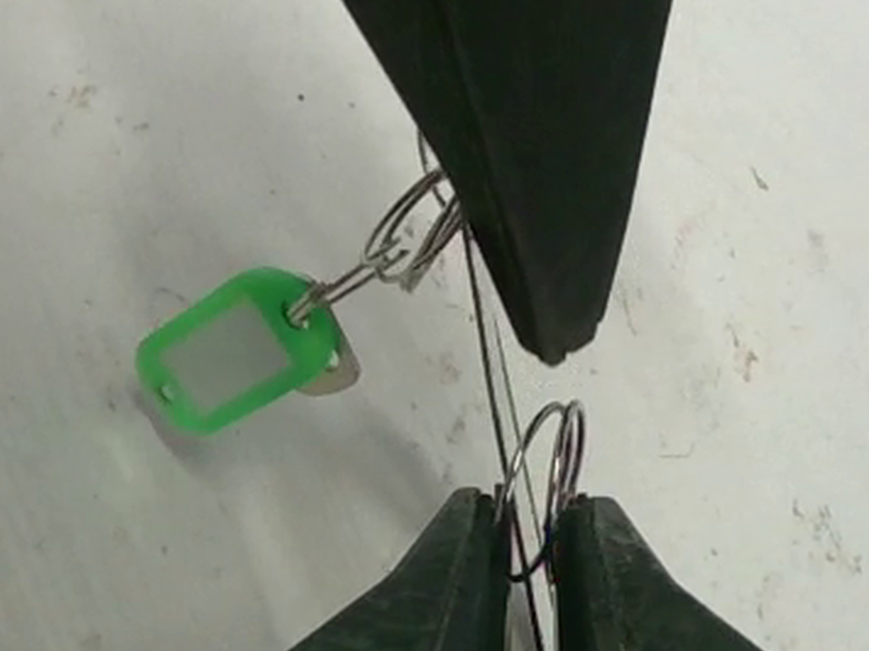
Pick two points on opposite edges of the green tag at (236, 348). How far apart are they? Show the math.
Physical span ≈ 2.1 cm
Opposite edges: (205, 298), (270, 402)
Apparent span = sqrt((270 - 205)^2 + (402 - 298)^2) = 123 px
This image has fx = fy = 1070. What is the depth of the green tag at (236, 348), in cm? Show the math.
Distance from the camera = focal length * physical span / apparent span = 1070 * 2.1 / 123 = 18.3 cm
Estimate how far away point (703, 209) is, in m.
0.391
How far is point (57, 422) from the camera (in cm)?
19.9
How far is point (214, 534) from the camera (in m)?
0.211
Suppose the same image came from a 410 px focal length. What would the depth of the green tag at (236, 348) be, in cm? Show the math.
Distance from the camera = focal length * physical span / apparent span = 410 * 2.1 / 123 = 7.0 cm
